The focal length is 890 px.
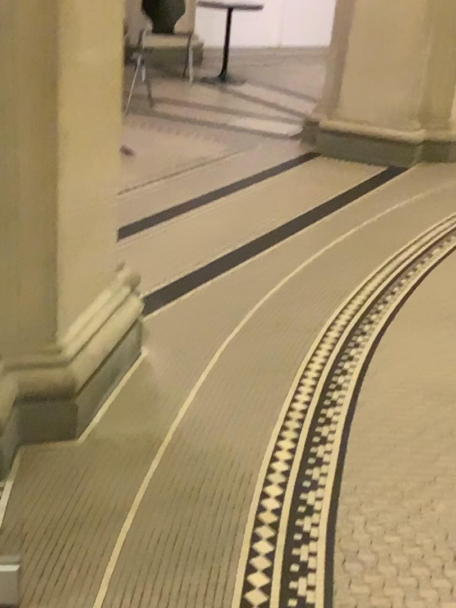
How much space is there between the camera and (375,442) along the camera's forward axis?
2703 mm

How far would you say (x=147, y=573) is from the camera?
2048 mm

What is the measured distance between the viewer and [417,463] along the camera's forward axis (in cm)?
261

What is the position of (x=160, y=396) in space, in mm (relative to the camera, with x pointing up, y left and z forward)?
(-297, 216, 2854)

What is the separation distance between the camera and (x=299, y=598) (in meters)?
2.03

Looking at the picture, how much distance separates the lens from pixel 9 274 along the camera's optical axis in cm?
241

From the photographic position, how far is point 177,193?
499cm

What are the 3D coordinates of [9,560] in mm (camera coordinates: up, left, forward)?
(-593, 505, 2017)

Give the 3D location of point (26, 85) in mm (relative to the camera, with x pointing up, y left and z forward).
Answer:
(566, 523, 2304)

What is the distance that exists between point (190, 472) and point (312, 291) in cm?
156

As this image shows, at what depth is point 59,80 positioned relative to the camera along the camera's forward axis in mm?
2384

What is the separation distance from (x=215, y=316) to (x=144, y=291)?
0.35 meters

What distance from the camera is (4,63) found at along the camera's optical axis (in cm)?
222

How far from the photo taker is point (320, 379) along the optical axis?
3.08 m

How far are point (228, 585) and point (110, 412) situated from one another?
2.74ft
